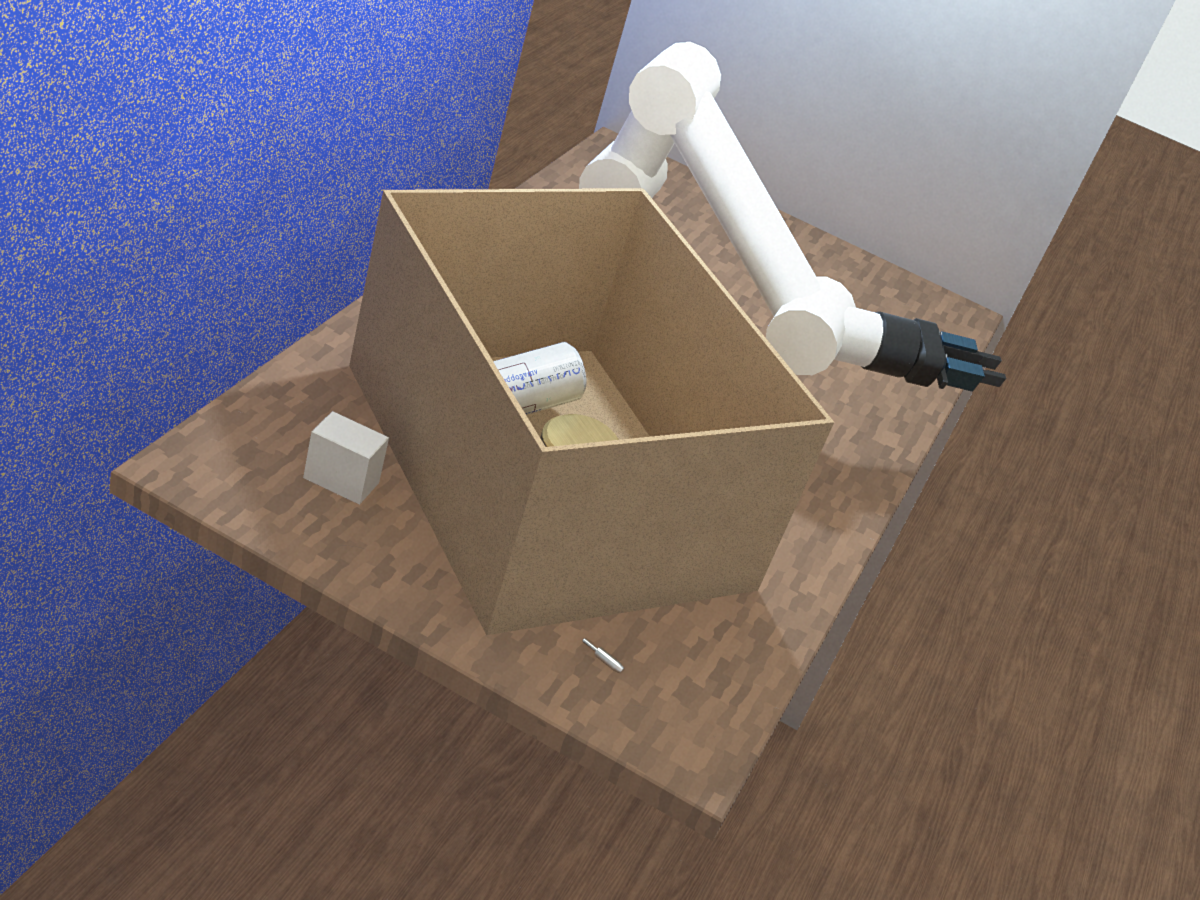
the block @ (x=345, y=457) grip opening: 0.07 m
